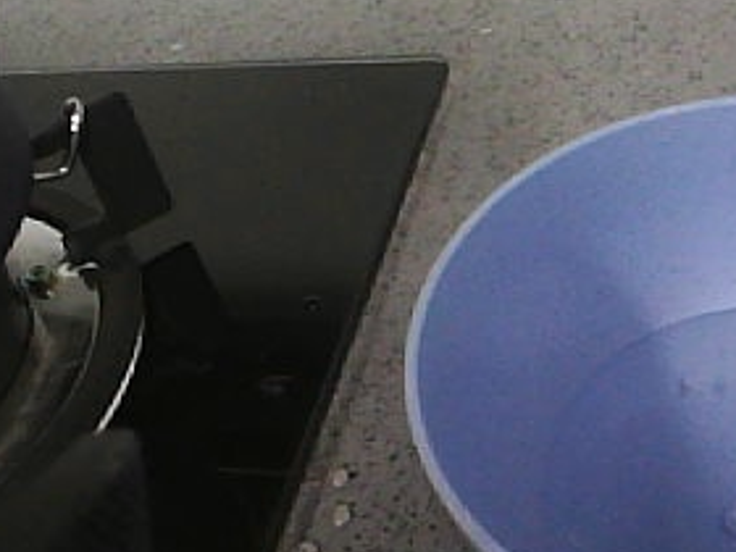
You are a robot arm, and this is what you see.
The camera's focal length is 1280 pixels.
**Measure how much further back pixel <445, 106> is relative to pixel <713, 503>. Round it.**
6 in

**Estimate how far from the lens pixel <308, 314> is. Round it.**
16 in

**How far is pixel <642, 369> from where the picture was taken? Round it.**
13 in

